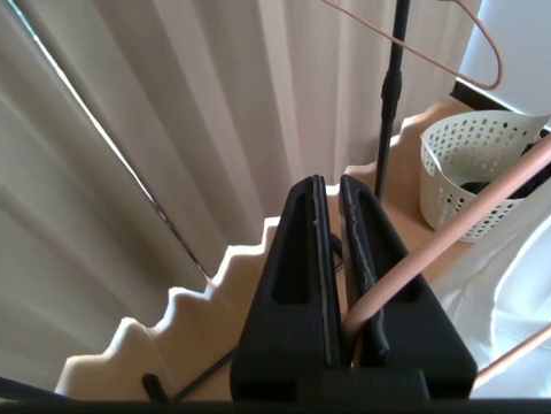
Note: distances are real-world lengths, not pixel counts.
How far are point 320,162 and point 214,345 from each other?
2.243 ft

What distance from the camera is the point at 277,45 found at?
813 millimetres

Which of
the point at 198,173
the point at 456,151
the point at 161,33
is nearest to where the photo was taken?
the point at 161,33

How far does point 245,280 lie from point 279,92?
0.684m

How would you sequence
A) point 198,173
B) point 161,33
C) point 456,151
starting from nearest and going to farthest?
point 161,33 < point 198,173 < point 456,151

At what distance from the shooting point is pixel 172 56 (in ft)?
2.352

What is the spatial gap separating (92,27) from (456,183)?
1298mm

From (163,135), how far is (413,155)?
1.105m

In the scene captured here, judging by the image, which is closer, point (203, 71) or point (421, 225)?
point (203, 71)

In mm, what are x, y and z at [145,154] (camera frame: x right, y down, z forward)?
(-283, -114, 834)

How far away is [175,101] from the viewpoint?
2.595 feet

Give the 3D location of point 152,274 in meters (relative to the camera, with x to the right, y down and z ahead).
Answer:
(-0.357, 0.196, 1.110)

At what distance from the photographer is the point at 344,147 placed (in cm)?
124.5

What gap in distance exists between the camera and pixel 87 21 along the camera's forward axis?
0.592 meters

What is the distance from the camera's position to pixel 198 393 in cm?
112.2

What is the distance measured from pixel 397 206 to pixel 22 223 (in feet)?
3.845

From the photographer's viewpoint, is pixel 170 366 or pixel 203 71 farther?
pixel 170 366

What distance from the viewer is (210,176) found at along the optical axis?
995mm

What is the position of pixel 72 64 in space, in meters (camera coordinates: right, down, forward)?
(-0.330, -0.232, 0.630)

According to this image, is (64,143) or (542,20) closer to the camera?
(64,143)

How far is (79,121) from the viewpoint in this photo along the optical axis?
70.2 centimetres

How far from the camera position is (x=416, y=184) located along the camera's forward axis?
146.2 centimetres

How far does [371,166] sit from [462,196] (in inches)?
16.51
